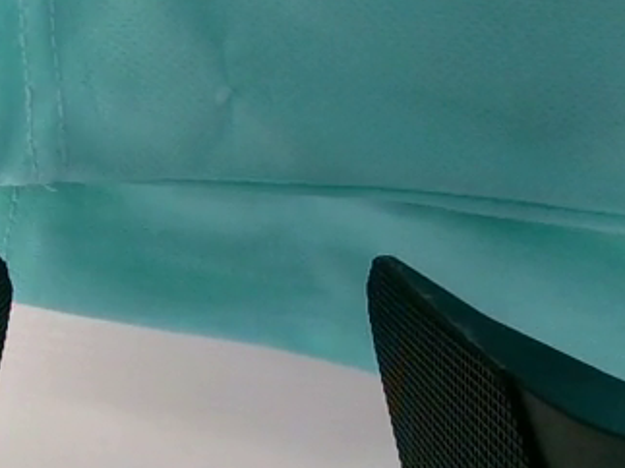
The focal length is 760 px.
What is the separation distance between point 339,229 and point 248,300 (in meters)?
0.03

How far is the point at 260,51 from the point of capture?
14.9 centimetres

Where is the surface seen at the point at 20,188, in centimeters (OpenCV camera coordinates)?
(-6.8, -1.0, 16.9)

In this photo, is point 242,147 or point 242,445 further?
point 242,445

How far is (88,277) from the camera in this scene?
0.593 feet

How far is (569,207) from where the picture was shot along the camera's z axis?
16.9 cm

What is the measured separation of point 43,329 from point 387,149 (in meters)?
0.11

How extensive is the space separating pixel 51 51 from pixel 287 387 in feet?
0.36

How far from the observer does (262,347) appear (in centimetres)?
20.0

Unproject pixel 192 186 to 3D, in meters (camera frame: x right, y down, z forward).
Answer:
(-0.027, -0.011, 0.169)

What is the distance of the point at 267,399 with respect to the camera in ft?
0.69

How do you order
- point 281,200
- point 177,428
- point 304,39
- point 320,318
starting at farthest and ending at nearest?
point 177,428
point 320,318
point 281,200
point 304,39

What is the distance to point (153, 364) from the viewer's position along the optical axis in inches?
8.08

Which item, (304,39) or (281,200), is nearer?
(304,39)

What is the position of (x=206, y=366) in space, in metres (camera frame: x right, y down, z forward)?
(-0.029, 0.036, 0.205)

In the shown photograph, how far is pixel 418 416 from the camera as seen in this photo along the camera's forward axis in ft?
0.39

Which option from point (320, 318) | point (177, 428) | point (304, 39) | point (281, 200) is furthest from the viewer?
point (177, 428)

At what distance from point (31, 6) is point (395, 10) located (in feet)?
0.23

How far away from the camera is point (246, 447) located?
224 mm

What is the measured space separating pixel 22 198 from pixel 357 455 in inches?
4.68

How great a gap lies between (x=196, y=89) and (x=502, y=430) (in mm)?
94

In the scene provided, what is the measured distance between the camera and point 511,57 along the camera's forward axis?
149 millimetres

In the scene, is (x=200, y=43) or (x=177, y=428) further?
(x=177, y=428)
